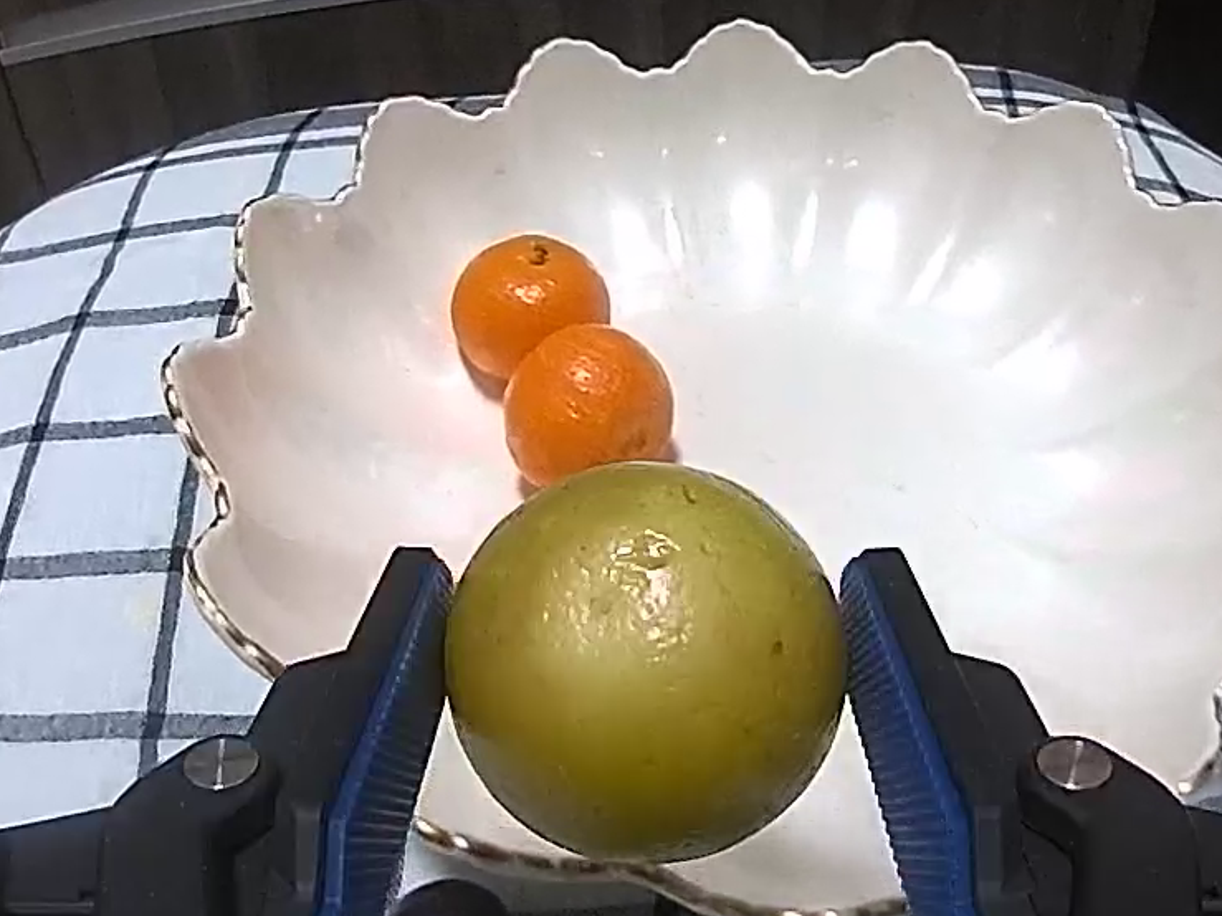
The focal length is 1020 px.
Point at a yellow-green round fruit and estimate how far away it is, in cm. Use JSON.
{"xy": [642, 632], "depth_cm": 9.5}
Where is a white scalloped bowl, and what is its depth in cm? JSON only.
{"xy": [926, 318], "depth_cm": 31.6}
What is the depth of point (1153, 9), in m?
0.794
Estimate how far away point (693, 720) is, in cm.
9.2
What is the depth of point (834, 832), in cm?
18.3
